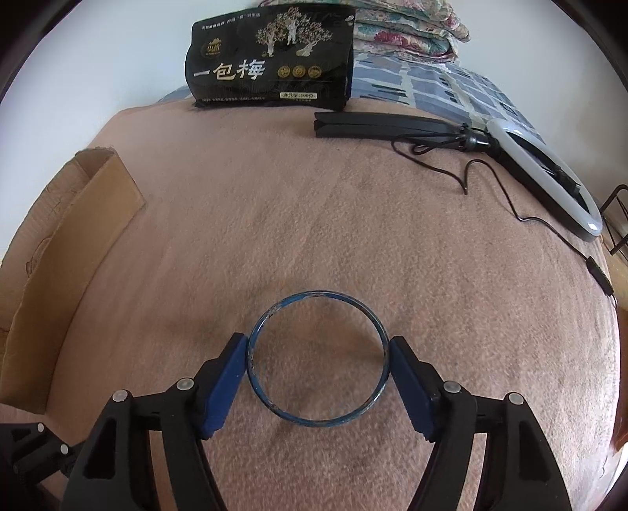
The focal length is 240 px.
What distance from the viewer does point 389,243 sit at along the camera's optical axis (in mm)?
156

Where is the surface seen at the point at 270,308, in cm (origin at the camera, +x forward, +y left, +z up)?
(13.1, 2.5, -1.9)

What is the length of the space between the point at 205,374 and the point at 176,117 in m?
0.385

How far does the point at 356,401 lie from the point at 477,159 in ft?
0.880

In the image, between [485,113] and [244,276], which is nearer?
[244,276]

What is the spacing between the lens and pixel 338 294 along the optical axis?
132 millimetres

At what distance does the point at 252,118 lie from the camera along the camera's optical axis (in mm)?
248

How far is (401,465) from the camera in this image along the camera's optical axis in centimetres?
9.0

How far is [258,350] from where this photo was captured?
0.123 meters

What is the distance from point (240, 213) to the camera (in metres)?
0.169

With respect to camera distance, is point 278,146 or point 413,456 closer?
point 413,456

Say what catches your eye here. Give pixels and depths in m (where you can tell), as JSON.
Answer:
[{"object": "blue bangle", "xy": [318, 356]}, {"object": "folded tripod", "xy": [385, 124], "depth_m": 0.203}]

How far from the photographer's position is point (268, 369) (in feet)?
0.388

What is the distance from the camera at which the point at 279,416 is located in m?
0.106

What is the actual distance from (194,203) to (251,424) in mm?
169

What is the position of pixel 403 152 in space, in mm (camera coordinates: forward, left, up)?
(208, -88, 119)

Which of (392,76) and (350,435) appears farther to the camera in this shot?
(392,76)

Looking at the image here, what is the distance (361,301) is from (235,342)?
0.238 ft
